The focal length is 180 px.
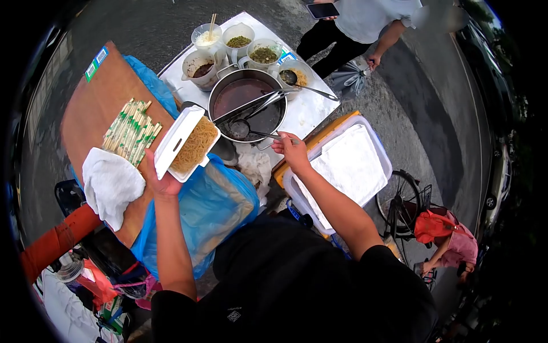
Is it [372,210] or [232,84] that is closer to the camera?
[232,84]

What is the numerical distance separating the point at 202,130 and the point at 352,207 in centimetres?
40.9

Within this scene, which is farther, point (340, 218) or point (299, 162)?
point (299, 162)

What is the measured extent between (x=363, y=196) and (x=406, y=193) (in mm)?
1640

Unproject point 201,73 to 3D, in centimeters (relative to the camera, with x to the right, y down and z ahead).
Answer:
(-34.2, -46.0, 64.0)

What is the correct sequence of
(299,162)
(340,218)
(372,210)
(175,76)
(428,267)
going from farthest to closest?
1. (372,210)
2. (428,267)
3. (175,76)
4. (299,162)
5. (340,218)

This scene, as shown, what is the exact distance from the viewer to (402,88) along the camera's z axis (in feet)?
5.44

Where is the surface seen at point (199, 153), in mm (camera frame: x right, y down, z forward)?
(-174, -51, 367)

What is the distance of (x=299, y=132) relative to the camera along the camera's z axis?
0.82 metres

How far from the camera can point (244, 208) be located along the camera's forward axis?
514 millimetres

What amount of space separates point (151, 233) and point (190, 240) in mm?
143

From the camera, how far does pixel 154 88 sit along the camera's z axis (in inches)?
16.08

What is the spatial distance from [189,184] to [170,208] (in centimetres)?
11.8

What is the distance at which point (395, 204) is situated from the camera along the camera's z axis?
4.655ft

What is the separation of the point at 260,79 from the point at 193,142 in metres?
0.50

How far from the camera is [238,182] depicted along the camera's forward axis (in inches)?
20.57

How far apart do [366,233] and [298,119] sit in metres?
0.61

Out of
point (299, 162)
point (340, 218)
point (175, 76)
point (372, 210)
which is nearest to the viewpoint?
point (340, 218)

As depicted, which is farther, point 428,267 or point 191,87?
point 428,267

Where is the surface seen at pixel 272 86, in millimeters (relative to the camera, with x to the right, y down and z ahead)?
(-22, -397, 704)

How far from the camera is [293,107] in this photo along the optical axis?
2.635 feet

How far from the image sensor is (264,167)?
79.5 cm

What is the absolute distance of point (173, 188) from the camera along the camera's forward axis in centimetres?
37.5
